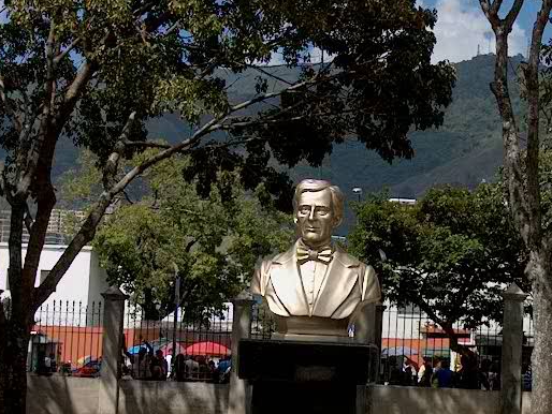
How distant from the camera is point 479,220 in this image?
41.6m

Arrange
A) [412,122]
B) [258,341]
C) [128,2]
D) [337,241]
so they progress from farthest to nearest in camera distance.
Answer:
1. [412,122]
2. [128,2]
3. [337,241]
4. [258,341]

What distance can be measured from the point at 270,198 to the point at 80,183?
2576 centimetres

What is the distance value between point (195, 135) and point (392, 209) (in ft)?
75.8

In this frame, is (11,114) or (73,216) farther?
(73,216)

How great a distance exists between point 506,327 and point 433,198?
72.8 ft

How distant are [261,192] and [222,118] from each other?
295 cm

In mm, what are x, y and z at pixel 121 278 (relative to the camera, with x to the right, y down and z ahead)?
(-5857, 2718, 48756)

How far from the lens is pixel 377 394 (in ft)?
70.2

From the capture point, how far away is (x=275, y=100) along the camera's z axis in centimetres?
2329

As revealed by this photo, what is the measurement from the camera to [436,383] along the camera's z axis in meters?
22.6

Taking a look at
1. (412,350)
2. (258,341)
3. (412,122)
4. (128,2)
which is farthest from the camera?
(412,350)

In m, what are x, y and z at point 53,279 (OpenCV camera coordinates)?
(-3.34, 1.09, 19.25)

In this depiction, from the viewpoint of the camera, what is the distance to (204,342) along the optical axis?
22.9m

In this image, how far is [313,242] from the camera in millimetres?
7763

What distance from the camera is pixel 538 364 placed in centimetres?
1627

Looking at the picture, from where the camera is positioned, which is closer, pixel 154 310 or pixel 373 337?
pixel 373 337

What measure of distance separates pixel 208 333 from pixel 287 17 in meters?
6.98

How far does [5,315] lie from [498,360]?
8.31 m

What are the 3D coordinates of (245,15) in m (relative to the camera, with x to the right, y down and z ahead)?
(-0.42, -2.62, 17.63)

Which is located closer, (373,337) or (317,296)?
(317,296)

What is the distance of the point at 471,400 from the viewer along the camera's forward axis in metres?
20.9

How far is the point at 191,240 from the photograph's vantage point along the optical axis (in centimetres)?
4772
